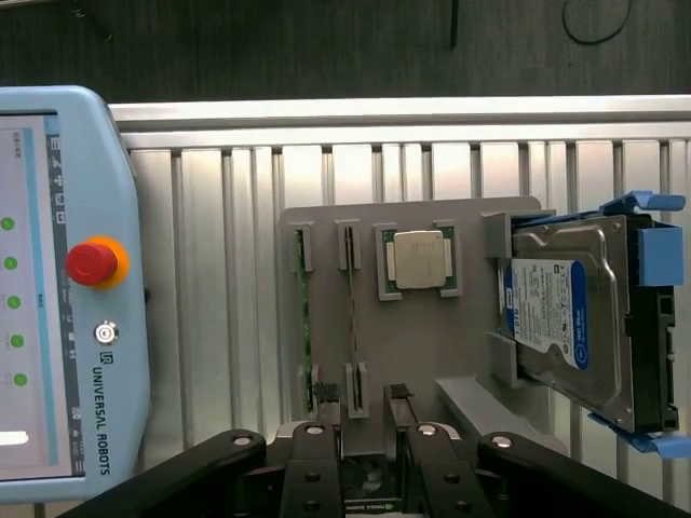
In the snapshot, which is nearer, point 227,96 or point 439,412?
point 439,412

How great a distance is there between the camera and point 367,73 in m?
1.188

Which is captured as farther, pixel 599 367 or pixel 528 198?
pixel 528 198

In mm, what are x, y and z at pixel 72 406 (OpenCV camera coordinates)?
(-197, 103, 304)

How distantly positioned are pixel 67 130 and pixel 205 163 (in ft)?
0.309

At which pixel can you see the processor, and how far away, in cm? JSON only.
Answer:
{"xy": [420, 260], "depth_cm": 32.2}

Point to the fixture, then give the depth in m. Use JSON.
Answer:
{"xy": [432, 357], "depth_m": 0.337}

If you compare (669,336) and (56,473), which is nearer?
(669,336)

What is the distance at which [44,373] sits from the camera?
0.302 meters

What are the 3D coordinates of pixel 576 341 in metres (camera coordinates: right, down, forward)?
(0.127, 0.043, 0.231)

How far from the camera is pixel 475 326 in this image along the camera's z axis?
339 mm

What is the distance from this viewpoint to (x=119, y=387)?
0.300m

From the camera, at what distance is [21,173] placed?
293 mm

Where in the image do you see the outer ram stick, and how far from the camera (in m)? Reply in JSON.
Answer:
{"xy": [305, 325], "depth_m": 0.319}

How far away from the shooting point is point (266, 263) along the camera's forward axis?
0.339 m

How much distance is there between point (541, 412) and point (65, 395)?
14.38 inches

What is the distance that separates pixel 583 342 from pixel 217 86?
3.891ft

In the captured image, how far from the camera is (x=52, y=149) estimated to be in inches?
11.52

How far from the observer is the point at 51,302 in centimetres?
29.9

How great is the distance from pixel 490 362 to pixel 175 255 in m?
0.265
